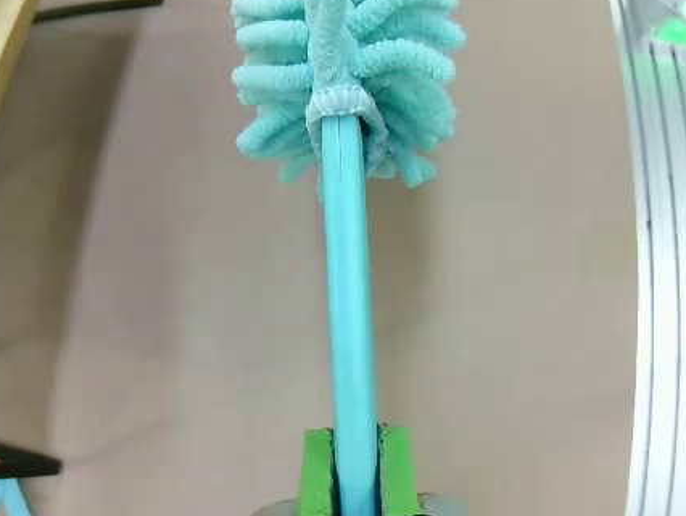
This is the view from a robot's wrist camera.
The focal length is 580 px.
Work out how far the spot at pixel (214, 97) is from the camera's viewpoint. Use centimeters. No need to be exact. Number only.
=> 44
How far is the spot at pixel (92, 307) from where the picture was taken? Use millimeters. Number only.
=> 402
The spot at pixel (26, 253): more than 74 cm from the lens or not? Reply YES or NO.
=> NO.
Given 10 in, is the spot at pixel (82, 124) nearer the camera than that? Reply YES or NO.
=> NO.
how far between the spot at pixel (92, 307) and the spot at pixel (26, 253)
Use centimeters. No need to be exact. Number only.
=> 8
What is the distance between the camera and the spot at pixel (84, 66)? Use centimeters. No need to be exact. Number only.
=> 47
